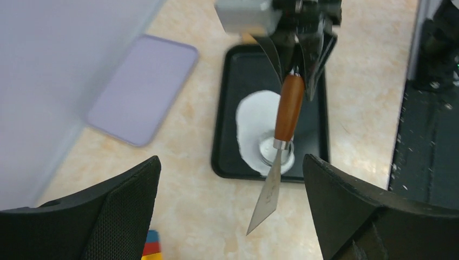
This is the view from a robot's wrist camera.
Prompt: Judging sizes from this photo as if everything were the same distance away, would you overestimate or underestimate the size of the wooden handle relative to the white dough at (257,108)?
Response: overestimate

Prompt: If the white dough were moved to exactly where the wooden handle is, would it look bigger in the photo?
Response: yes

